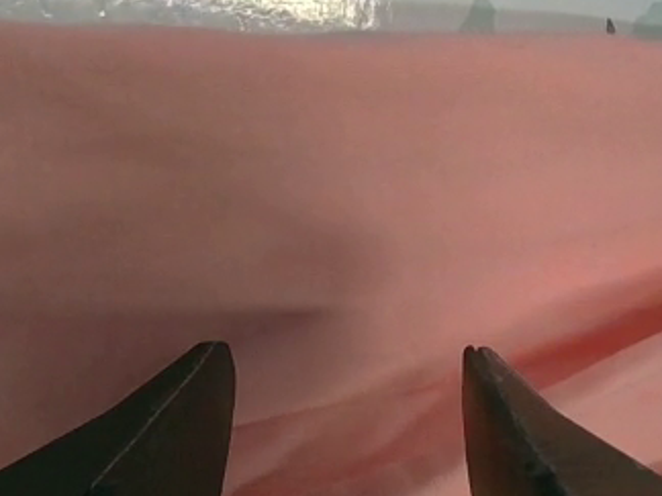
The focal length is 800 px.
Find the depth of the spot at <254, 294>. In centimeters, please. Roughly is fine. 16 cm from the camera.
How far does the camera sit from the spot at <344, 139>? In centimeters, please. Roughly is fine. Looks like 15 cm.
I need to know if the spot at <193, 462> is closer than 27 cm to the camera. yes
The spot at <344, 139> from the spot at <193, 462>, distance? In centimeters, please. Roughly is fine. About 7 cm apart.
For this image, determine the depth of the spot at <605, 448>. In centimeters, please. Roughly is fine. About 9 cm from the camera.
